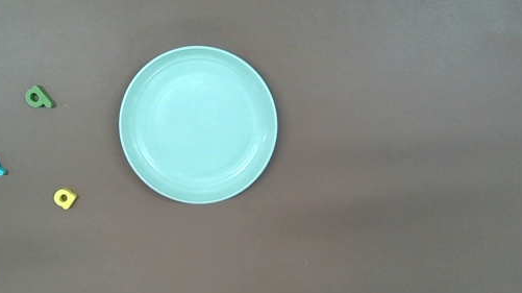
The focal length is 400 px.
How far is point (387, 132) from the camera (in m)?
0.537
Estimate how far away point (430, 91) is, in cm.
52.5
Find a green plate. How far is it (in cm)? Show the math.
Position in the image: (198, 124)
Edge pixels: (119, 125), (277, 125)
Span in pixels = 277 - 119 = 158 px
Physical span ≈ 19.9 cm
Distance = focal length × physical span / span in pixels = 400 × 19.9 / 158 = 50.4 cm
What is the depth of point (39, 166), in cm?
53.9
